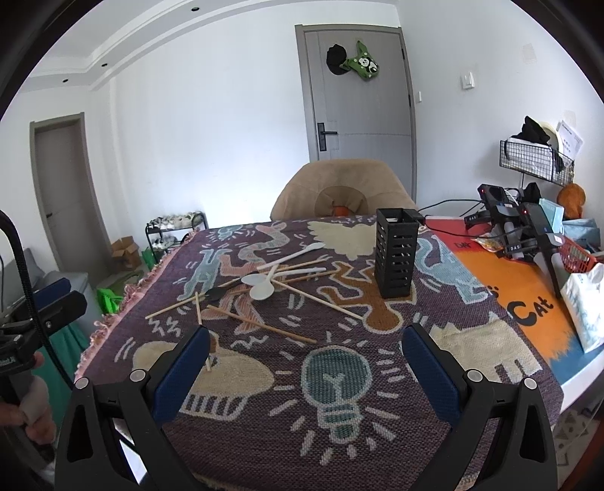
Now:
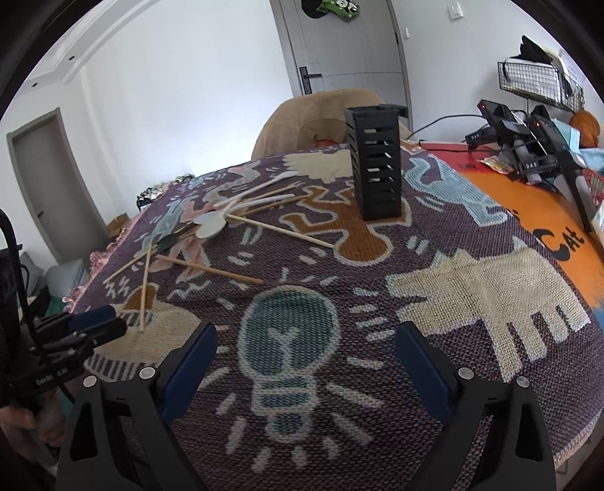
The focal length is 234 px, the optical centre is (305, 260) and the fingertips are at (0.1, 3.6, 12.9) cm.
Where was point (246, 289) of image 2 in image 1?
[303, 346]
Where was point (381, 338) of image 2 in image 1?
[396, 380]
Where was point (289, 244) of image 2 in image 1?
[328, 313]
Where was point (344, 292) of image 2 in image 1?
[372, 352]
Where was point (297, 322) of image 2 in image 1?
[342, 370]
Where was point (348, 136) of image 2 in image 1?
[378, 231]
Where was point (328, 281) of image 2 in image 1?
[362, 344]
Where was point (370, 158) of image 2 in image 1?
[394, 256]
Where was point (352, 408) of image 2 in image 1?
[382, 420]
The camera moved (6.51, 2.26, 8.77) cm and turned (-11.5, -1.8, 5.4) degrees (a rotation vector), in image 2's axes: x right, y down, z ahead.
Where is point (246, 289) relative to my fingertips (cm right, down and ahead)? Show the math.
In image 1: (303, 346)
Lens distortion: small
Without the rotation = (303, 346) rotated by (11.5, 1.8, -5.4) degrees = (316, 295)
Parallax in x = 316 - 246 = 70 px
Pixels from centre = 316 - 305 = 11 px
Depth = (focal length · move right - pixels from centre · move ahead) / parallax = (234 · 6.51 - 11 · 8.77) / 70 = (1523.34 - 96.47) / 70 = 1426.87 / 70 = 20.4 cm
Right of the camera ≈ -5.3 cm
Down from the camera ≈ 2.6 cm
From the fingertips = (right, down, depth) - fingertips = (-5.3, 2.6, 20.4) - (0.1, 3.6, 12.9) = (-5.4, -1.0, 7.5) cm
Is that point where the fingertips would close? no
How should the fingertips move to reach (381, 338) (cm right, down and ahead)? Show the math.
In image 1: (396, 380)
Lens distortion: too large to triangulate
Depth ≈ 14.6 cm
Right of the camera ≈ 5.1 cm
Down from the camera ≈ 5.3 cm
From the fingertips = (right, down, depth) - fingertips = (5.1, 5.3, 14.6) - (0.1, 3.6, 12.9) = (5.0, 1.7, 1.7) cm
Is that point where the fingertips would close? no
